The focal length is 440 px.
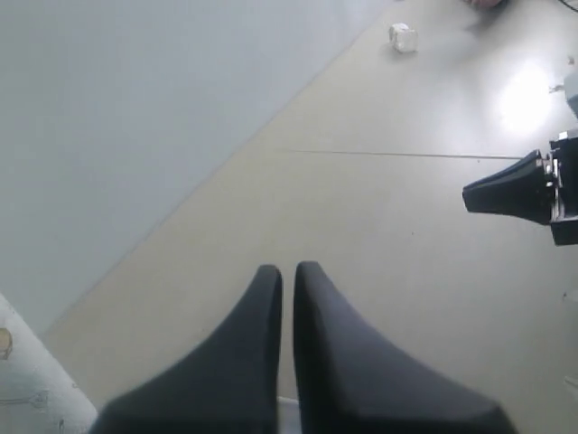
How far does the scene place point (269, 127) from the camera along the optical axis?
1.069 metres

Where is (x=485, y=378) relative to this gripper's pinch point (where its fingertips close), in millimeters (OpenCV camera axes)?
(195, 148, 325)

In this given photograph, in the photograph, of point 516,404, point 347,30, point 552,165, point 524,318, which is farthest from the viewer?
point 347,30

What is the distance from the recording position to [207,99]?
0.861 m

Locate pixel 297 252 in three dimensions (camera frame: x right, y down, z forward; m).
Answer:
(0.016, 0.084, 0.672)

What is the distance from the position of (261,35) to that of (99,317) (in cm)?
65.4

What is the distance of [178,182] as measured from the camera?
2.739 ft

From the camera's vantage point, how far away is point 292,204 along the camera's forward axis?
0.781 meters

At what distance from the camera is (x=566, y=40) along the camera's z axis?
1062 mm

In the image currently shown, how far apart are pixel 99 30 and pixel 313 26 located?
2.034ft

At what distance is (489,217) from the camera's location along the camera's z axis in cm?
63.6

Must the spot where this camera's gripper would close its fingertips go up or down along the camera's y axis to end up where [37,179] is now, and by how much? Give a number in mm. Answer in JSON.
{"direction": "up", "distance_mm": 56}

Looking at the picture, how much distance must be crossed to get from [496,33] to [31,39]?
1.104m

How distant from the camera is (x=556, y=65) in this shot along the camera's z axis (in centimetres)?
96.1

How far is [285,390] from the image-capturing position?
487 millimetres

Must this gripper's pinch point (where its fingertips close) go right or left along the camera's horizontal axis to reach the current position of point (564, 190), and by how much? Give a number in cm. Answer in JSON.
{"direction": "right", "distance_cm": 21.3}

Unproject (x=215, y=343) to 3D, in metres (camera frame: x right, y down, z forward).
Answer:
(-0.012, 0.025, 0.077)

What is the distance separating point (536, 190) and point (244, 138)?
2.232 feet

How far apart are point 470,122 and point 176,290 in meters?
0.616

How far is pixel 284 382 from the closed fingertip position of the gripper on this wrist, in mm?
415

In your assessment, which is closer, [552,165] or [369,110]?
[552,165]

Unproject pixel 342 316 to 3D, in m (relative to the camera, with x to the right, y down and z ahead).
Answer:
(0.011, 0.024, 0.089)

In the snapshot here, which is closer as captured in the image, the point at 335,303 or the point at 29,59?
the point at 335,303

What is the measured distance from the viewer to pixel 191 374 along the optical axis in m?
0.065

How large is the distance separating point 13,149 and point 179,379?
629 millimetres

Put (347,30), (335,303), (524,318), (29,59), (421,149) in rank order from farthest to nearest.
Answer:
(347,30) → (421,149) → (29,59) → (524,318) → (335,303)

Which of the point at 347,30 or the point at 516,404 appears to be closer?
the point at 516,404
